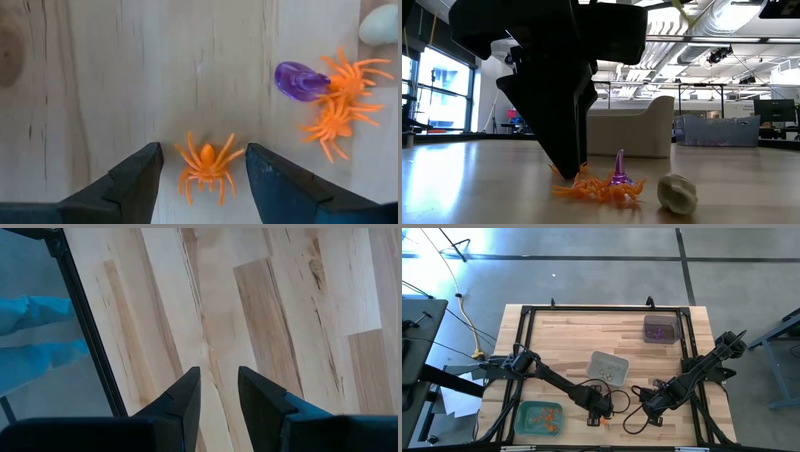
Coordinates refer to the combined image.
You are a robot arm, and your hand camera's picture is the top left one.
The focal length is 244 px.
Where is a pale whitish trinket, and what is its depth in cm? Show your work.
Location: (388, 24)
Opposite edges: (386, 4), (392, 43)
Size in pixels = sqrt((392 - 386)**2 + (43 - 4)**2) = 39 px
True size ~ 1.5 cm
Depth = focal length * true size / size in pixels = 244 * 1.5 / 39 = 9.4 cm
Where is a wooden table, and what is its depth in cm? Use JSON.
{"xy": [92, 66], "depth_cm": 10.1}
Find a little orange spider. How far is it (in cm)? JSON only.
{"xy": [206, 163], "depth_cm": 10.7}
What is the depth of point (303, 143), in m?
0.109
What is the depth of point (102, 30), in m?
0.099
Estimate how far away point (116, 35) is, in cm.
10.0
